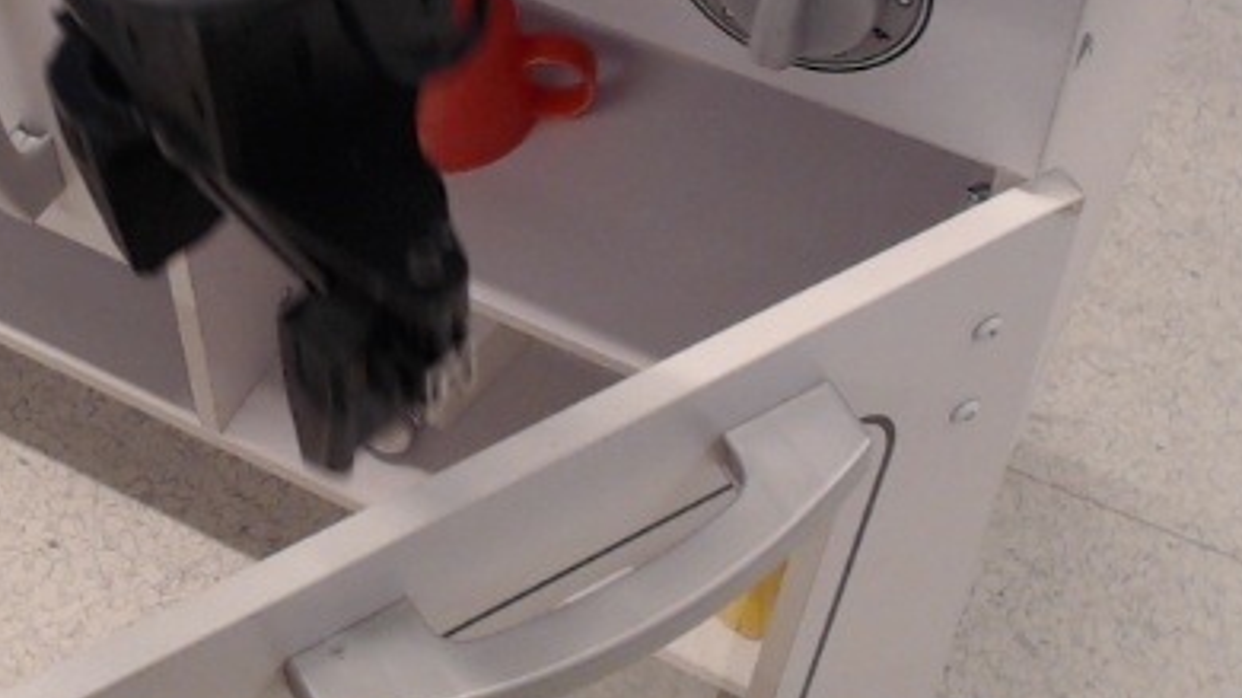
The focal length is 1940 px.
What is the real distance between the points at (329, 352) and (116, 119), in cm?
6.2
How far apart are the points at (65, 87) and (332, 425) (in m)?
0.07
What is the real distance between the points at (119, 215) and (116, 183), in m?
0.01
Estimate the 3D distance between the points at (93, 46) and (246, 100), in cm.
6.2
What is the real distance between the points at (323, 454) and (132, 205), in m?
0.06
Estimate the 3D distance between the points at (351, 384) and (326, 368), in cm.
0.6
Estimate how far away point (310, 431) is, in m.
0.32
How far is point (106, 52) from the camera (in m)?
0.33
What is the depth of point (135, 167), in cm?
33.8
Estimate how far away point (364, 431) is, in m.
0.33
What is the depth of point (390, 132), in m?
0.30
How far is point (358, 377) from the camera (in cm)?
29.5
